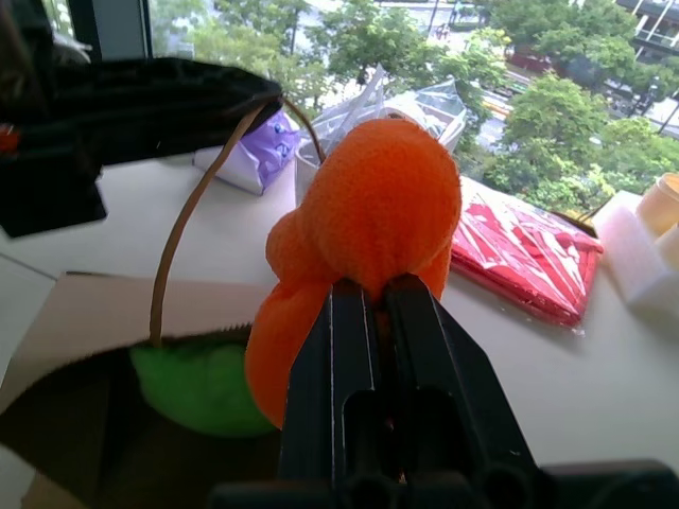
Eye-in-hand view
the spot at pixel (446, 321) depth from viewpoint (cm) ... 8
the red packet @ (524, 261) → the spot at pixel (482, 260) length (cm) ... 6
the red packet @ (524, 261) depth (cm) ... 48
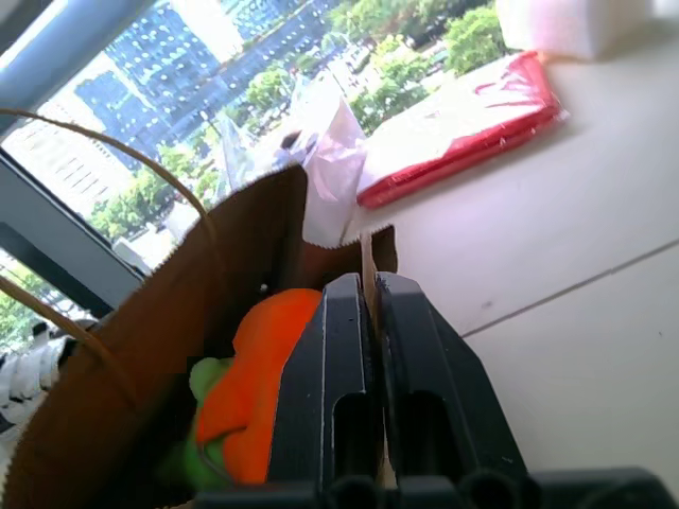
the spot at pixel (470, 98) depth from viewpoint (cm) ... 51
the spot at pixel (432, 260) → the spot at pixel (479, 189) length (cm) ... 9
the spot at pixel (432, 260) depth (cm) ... 37
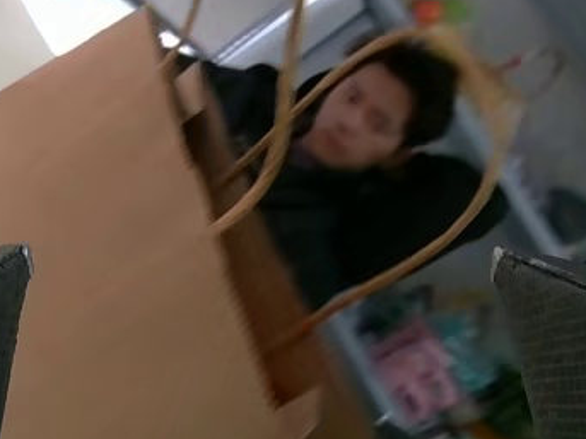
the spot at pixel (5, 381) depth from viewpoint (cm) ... 9
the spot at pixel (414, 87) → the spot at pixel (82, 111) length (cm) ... 96
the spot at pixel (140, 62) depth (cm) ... 26
